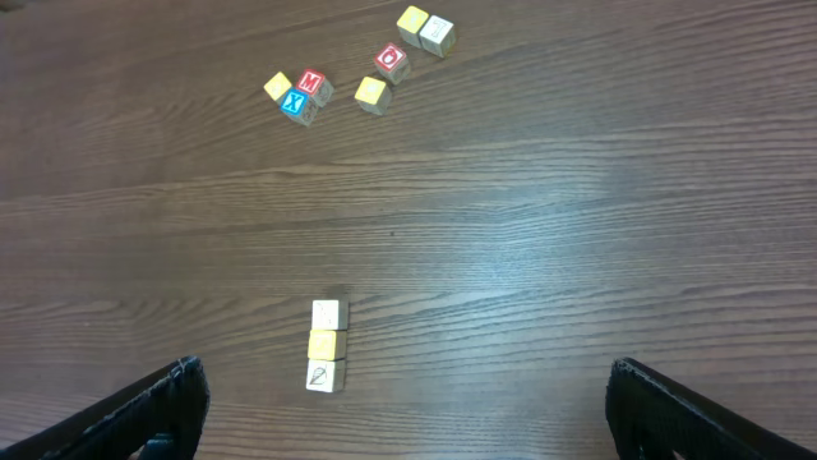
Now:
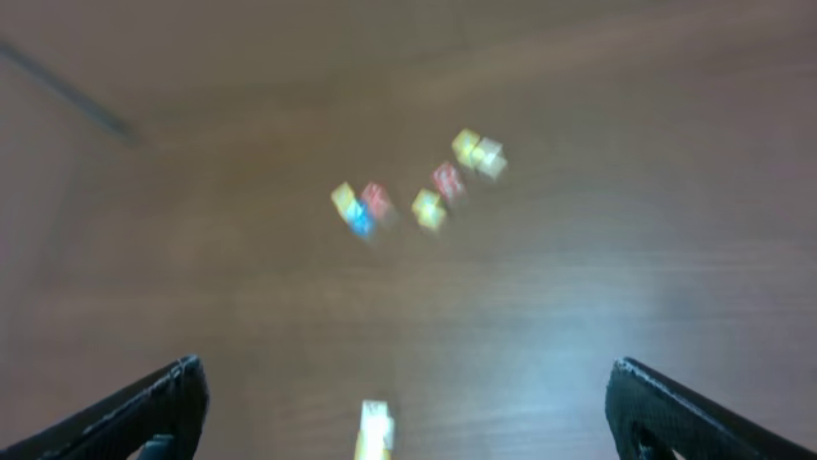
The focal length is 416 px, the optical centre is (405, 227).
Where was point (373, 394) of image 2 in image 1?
[318, 289]
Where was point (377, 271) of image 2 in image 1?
[317, 165]
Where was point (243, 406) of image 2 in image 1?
[182, 309]
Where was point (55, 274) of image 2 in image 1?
out of view
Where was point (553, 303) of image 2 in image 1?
[500, 192]
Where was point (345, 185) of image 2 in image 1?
[279, 76]
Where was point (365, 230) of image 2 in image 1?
[305, 123]
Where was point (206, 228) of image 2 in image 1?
[119, 122]
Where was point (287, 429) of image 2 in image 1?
[231, 328]
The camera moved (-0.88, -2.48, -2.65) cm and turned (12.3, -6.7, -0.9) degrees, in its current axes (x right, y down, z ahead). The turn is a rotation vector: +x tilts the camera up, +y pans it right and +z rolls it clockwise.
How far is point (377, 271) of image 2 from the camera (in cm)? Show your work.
In image 1: (317, 165)
Lens distortion: small
Corrected for the turn = (317, 165) rotated by (-12.3, 6.7, 0.9) degrees = (368, 254)
Shift in y = 254 − 271 = -17 px
Pixels from centre = 254 − 227 = 27 px
Depth = (focal length × move down − pixels from centre × move ahead) / shift = (416 × (-2.48) − 27 × (-2.65)) / (-17) = (-1031.68 − (-71.55)) / (-17) = -960.13 / (-17) = 56.5 cm
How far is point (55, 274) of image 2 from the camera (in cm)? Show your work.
In image 1: out of view, so can't triangulate
Depth ≈ 82.2 cm
